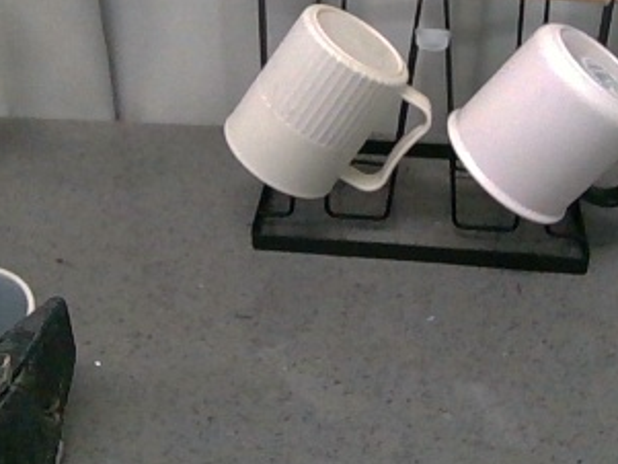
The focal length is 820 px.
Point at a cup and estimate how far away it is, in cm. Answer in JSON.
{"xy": [331, 85], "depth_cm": 46.9}
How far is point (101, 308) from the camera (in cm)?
50.9
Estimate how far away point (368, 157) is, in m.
0.580
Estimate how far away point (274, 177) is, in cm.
50.0
